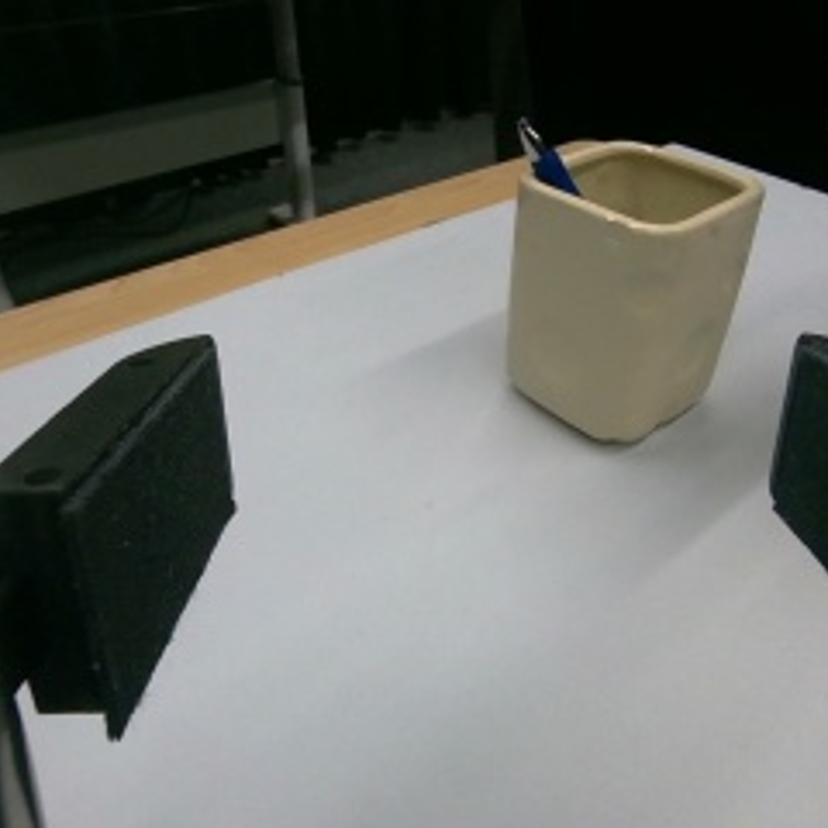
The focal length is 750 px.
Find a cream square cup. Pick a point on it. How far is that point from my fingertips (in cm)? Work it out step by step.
Where the fingertips would meet: at (485, 382), depth ≈ 10.8 cm
Cream square cup: at (633, 250), depth ≈ 27.8 cm
Forward = object depth − fingertip depth = 27.8 − 10.8 = 17.0 cm
Right of the fingertips ≈ 6.2 cm
Down from the fingertips ≈ -5.7 cm
Distance = √(forward² + right² + down²) = √(17.0² + 6.2² + (-5.7)²) = 19.0 cm
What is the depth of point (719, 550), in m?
0.293
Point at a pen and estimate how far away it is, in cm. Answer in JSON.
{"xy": [550, 170], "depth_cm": 31.8}
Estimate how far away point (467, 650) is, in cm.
25.7
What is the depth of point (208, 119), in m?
1.699
